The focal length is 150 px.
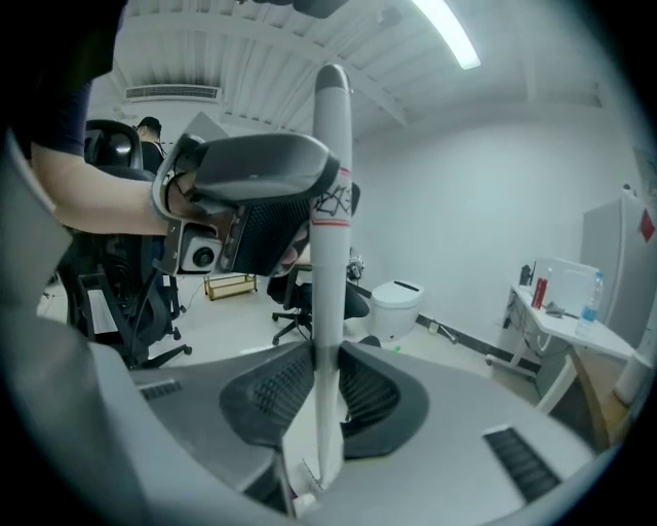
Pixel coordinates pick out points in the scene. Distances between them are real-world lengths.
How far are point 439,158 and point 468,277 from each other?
146.5 centimetres

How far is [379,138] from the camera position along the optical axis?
2204 mm

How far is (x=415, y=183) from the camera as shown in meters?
1.789

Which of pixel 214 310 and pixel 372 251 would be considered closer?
pixel 214 310

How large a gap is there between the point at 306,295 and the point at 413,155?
228.1 centimetres

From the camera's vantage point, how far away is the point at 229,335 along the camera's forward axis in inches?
45.39

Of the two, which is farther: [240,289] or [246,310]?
[240,289]

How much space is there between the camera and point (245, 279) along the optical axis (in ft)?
7.223

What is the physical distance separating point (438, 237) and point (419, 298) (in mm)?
776

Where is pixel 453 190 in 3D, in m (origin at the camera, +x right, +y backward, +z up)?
(1.429, -1.396, 0.799)

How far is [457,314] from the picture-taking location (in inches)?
54.26

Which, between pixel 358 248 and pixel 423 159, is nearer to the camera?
pixel 423 159

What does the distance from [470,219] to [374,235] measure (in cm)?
137.9

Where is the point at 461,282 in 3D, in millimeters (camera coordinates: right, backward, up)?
(1447, -1368, -237)

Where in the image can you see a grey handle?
(331, 113)

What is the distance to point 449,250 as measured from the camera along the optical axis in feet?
4.879

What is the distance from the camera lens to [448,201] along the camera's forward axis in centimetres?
146.1

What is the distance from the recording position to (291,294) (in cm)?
117.1
